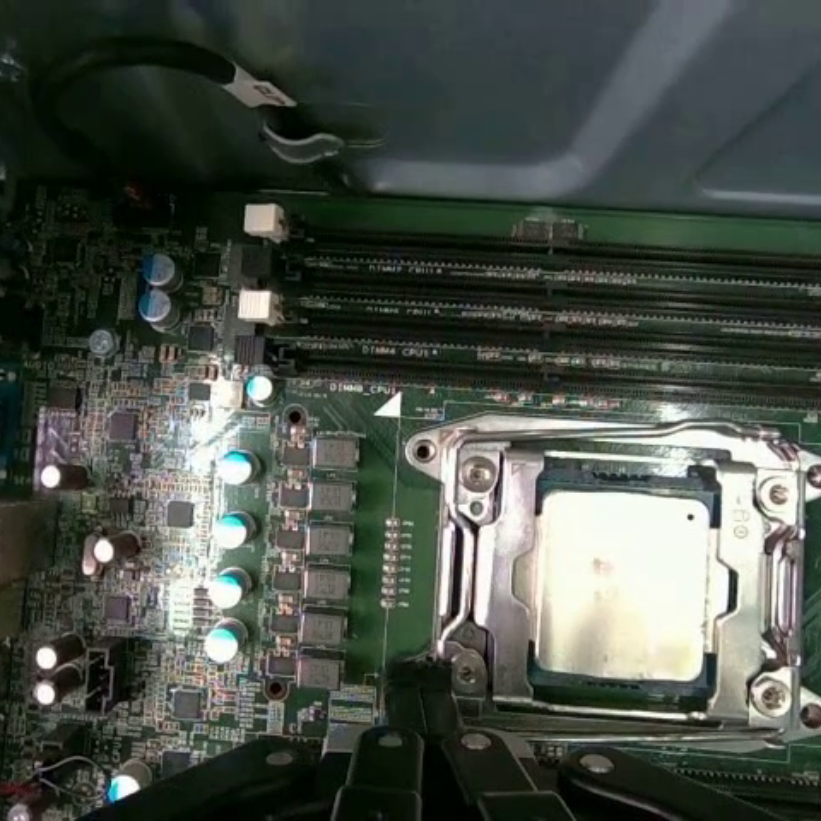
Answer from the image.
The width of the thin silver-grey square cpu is 1.5 inches.
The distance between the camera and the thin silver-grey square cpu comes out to 6.0 inches.
